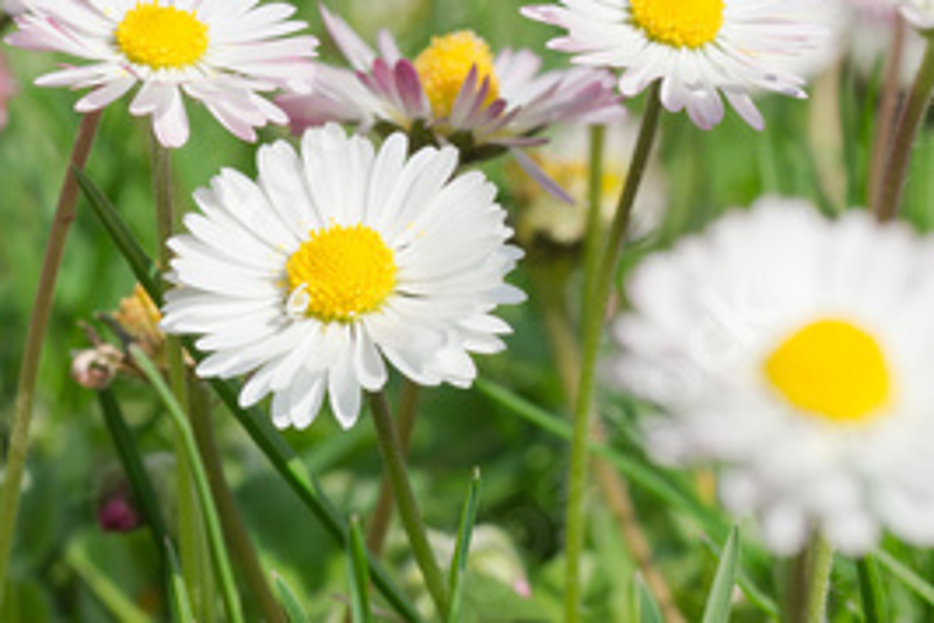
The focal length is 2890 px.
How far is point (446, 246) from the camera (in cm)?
19.3
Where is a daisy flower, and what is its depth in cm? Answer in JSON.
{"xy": [841, 376], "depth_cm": 15.9}
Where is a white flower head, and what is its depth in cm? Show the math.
Location: (341, 274)
Opposite edges: (169, 299), (515, 250)
Size in pixels = √((515 − 169)² + (299 − 250)²) = 349 px
Physical size ≈ 2.3 cm
Distance from the camera = focal length × physical size ÷ size in pixels = 2890 × 2.3 ÷ 349 = 19.0 cm
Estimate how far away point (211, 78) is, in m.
0.195
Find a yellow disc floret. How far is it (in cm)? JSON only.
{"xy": [830, 372], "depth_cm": 15.9}
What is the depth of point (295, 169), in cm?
19.6
